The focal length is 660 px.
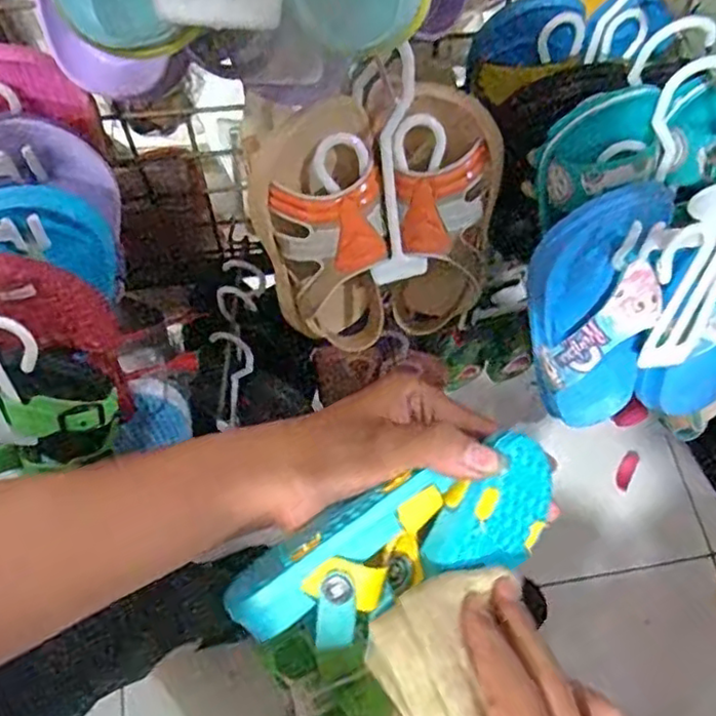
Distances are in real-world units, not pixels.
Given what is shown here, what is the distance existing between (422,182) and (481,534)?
0.742 ft

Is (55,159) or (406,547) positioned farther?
(55,159)

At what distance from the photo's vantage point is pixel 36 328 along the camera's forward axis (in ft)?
1.341

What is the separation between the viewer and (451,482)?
12.53 inches

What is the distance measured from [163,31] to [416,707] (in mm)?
264

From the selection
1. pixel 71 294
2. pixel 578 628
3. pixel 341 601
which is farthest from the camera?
pixel 578 628

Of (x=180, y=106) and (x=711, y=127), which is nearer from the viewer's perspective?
(x=711, y=127)

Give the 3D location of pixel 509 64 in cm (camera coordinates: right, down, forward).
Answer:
(11.3, -22.0, 49.7)

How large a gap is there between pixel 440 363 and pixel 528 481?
1.474 feet

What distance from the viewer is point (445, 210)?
1.434 ft

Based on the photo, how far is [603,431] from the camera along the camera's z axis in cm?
96.4

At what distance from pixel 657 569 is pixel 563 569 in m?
0.125

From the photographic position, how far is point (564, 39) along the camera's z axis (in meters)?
0.484

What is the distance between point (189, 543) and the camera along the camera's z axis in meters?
0.346

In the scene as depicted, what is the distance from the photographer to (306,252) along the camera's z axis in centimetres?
44.1

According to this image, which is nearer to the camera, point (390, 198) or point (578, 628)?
point (390, 198)

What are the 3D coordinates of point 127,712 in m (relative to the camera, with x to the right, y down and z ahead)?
(-0.272, 0.418, 0.782)

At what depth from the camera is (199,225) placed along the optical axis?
0.658 meters

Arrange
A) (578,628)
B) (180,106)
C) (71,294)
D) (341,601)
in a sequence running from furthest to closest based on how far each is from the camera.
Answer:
(578,628) → (180,106) → (71,294) → (341,601)

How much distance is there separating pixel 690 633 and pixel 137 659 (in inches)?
28.96

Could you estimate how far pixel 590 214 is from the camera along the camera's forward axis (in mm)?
393

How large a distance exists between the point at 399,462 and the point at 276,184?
19.7cm

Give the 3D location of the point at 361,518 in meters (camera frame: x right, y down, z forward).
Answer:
(0.002, 0.075, 0.311)
